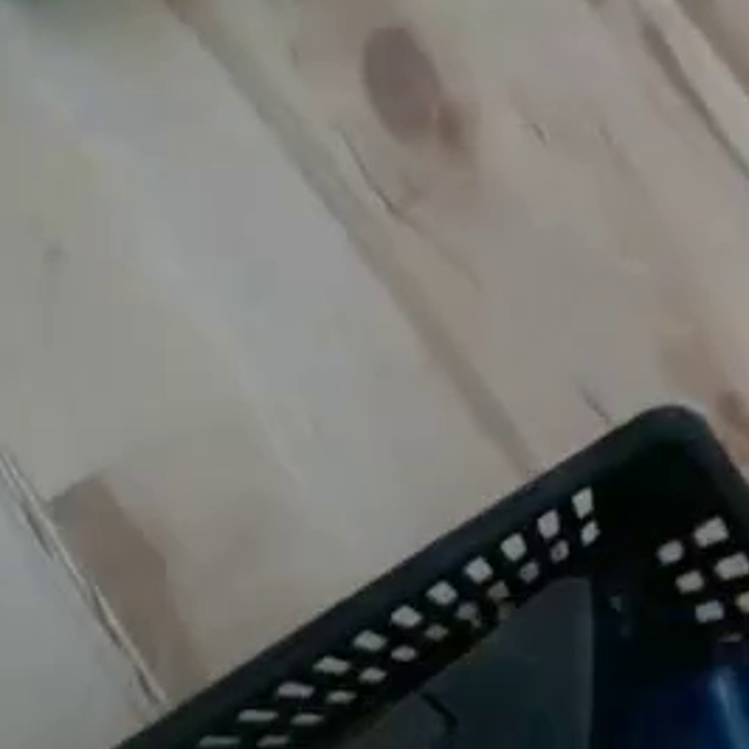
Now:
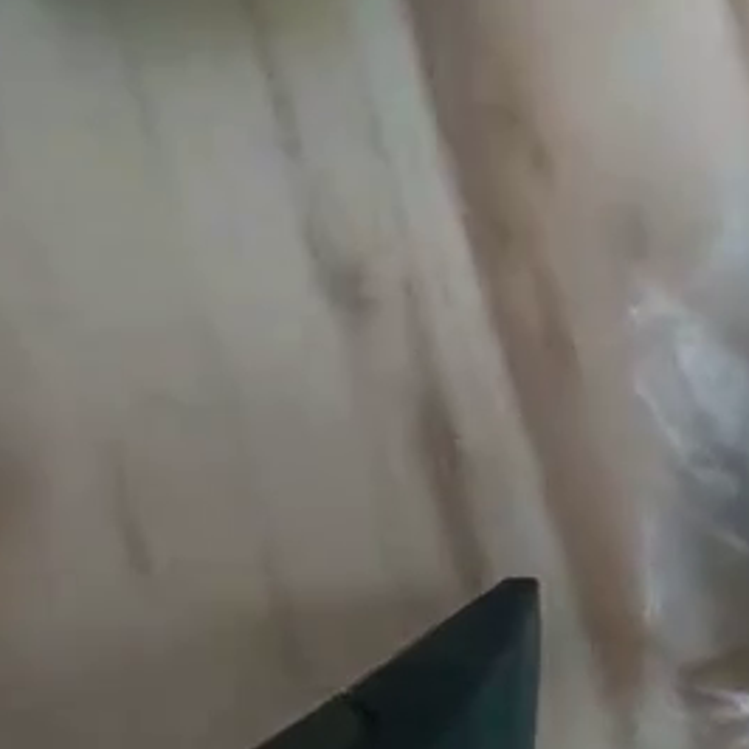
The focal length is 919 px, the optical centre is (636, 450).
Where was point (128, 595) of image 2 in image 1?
[538, 147]
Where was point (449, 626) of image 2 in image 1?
on the gripper
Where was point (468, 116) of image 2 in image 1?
out of view
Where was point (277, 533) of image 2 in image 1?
[595, 106]
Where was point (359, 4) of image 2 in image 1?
out of view
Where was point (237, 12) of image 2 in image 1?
out of view
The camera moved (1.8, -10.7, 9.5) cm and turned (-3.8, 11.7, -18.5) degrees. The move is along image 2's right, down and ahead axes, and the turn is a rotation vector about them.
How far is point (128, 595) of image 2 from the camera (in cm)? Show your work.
Same point in image 1: (538, 147)
Lens distortion: small
Corrected for the turn = (538, 147) rotated by (3.8, -11.7, 18.5) degrees = (459, 20)
Disparity in y = 20 - 595 = -575 px
Pixels from centre = 20 - 450 = -430 px
Depth = (focal length * move down - pixels from centre * move ahead) / disparity = (919 * (-10.7) - (-430) * 9.5) / (-575) = (-9833.3 - (-4085)) / (-575) = -5748.3 / (-575) = 10.0 cm
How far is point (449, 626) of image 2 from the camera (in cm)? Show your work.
Same point in image 1: it moves with the camera, so can't triangulate
Estimated depth ≈ 8.9 cm
